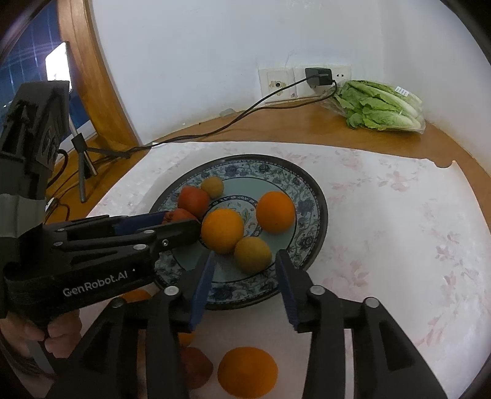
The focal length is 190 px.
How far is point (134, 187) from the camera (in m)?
0.269
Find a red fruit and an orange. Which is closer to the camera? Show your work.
Red fruit: at (193, 200), depth ≈ 16.9 cm
Orange: at (275, 209), depth ≈ 14.1 cm
Comparison: 14.1 < 16.9
Answer: orange
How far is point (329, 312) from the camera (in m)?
0.062
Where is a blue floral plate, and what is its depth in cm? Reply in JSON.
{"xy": [248, 176], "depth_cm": 21.5}
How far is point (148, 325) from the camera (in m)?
0.053
